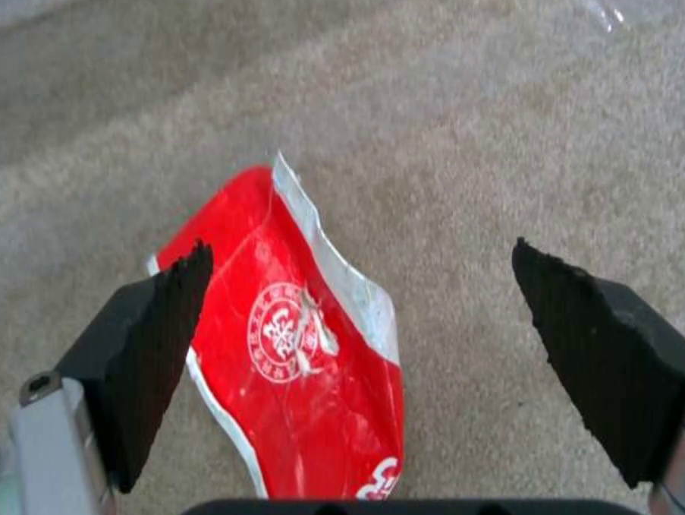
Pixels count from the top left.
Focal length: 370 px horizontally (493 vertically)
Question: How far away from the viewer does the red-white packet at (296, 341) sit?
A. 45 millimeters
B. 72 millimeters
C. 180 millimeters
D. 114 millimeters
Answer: C. 180 millimeters

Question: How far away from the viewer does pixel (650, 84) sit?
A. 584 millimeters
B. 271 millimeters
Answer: B. 271 millimeters

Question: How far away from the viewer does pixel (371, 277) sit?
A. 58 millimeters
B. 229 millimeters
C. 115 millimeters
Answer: B. 229 millimeters

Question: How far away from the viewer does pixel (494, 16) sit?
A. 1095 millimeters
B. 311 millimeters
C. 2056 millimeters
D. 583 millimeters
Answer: B. 311 millimeters

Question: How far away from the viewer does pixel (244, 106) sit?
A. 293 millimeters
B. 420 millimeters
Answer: A. 293 millimeters

